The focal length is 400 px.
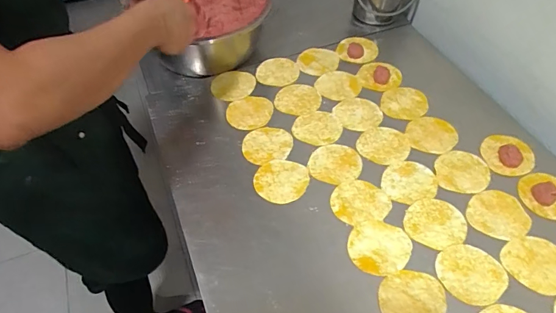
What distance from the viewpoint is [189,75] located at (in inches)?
31.37

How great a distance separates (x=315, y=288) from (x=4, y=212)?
0.51 metres

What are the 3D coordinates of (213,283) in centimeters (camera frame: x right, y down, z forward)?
(-8.8, 17.1, 54.1)

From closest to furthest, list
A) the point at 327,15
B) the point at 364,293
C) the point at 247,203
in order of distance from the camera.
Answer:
the point at 364,293 < the point at 247,203 < the point at 327,15

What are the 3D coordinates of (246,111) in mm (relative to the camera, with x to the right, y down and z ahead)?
(-58, -82, 730)

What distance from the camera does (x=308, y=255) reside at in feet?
1.81

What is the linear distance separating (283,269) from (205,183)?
0.19 metres

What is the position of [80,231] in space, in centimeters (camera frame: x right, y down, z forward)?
(-34.9, 13.2, 70.2)

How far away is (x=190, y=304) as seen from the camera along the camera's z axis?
1.27 m

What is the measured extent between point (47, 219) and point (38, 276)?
0.86 m

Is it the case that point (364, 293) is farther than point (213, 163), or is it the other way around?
point (213, 163)

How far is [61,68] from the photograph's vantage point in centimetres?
36.5

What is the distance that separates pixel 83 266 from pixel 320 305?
0.51 metres

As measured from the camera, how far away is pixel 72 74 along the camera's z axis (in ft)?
1.24

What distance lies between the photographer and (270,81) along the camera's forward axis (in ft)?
2.58

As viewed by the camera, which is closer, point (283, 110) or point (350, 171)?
point (350, 171)

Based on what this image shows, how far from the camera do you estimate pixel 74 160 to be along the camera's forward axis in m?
0.61

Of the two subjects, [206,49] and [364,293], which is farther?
[206,49]

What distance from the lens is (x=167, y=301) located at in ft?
4.14

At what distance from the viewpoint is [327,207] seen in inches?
24.10

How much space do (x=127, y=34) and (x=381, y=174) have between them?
0.42 metres

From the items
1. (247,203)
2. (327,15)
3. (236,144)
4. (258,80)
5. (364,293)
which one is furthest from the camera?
(327,15)

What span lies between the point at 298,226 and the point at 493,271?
0.27 meters
